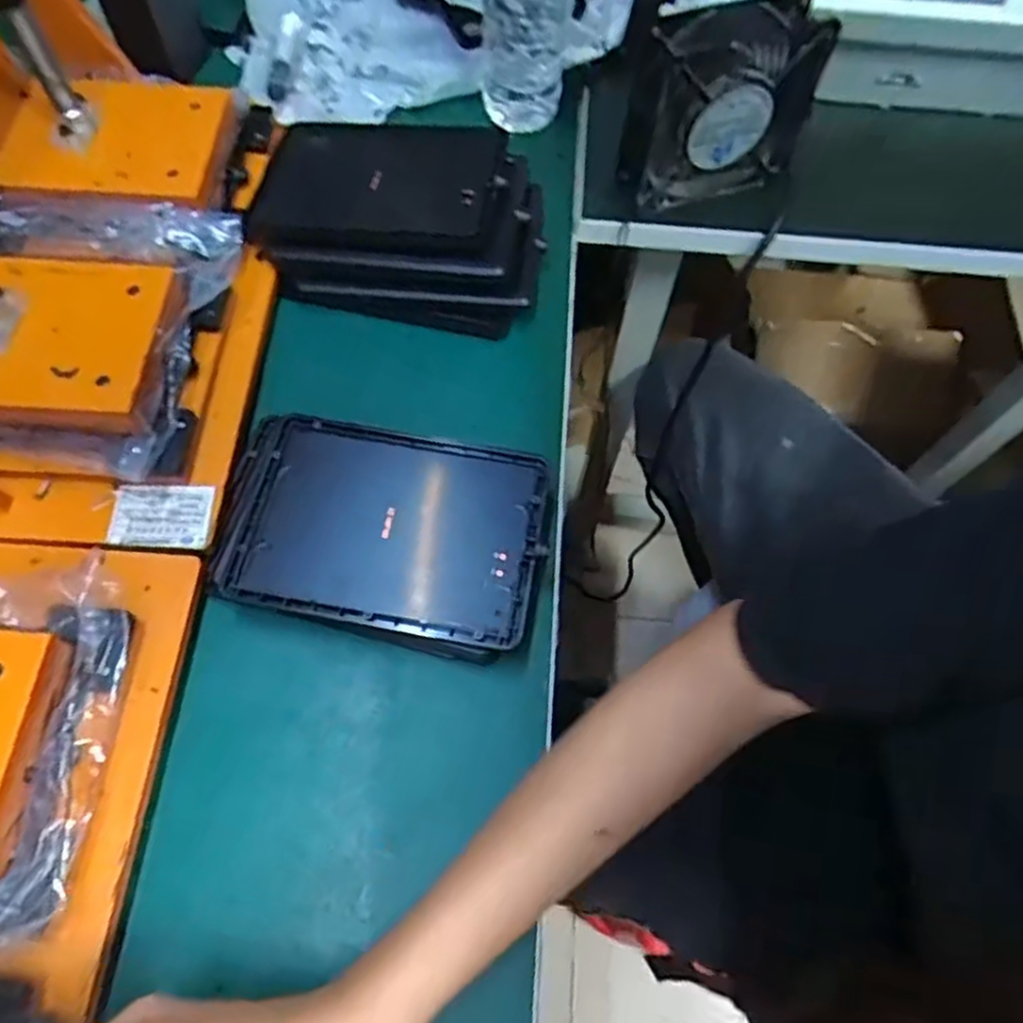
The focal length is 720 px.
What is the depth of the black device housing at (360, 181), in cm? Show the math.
Edges: (260, 186), (492, 191)
True size ≈ 15.9 cm
Apparent size = √((492 − 260)² + (191 − 186)²) = 232 px
Distance = focal length × true size / apparent size = 720 × 15.9 / 232 = 49.3 cm
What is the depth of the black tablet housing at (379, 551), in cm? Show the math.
Edges: (231, 492), (540, 566)
True size ≈ 17.9 cm
Apparent size = √((540 − 231)² + (566 − 492)²) = 318 px
Distance = focal length × true size / apparent size = 720 × 17.9 / 318 = 40.5 cm
